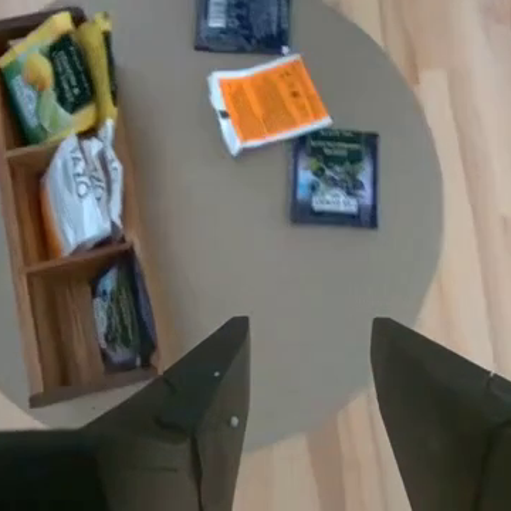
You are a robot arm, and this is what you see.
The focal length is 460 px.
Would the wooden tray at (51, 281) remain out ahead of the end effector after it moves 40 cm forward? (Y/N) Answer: N
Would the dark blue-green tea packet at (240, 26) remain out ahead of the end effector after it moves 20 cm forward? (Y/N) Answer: Y
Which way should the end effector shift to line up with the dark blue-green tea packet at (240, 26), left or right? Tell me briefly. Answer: Hmm, left.
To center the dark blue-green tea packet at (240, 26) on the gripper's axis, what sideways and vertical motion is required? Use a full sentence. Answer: Move the gripper 3.7 cm to the left and 10.0 cm up.
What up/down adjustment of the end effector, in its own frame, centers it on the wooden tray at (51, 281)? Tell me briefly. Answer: It's 6.4 cm down.
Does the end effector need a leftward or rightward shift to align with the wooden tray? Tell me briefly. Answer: The wooden tray? left.
